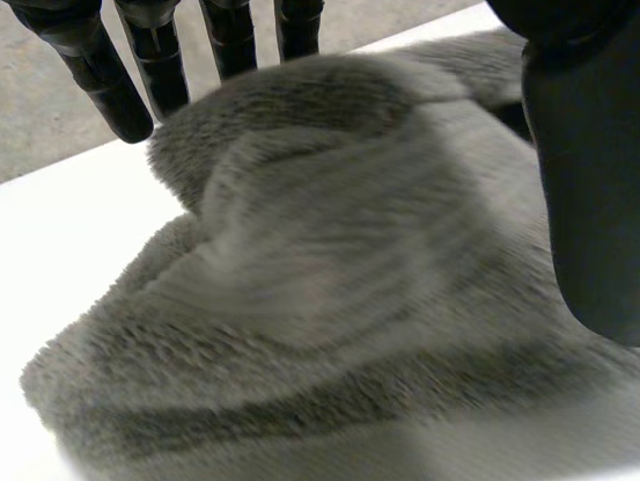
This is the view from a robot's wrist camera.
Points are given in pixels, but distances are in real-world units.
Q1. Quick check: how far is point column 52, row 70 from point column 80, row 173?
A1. 13.8 cm

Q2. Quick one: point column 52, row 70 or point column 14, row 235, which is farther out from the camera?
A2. point column 52, row 70

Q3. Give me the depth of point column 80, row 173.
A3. 54.0 cm

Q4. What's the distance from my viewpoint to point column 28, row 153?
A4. 56.9 cm

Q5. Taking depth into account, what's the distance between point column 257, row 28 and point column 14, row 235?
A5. 42.5 cm

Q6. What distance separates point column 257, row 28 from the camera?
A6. 65.4 cm

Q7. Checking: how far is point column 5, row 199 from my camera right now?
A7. 51.8 cm

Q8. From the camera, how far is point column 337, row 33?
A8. 72.2 cm

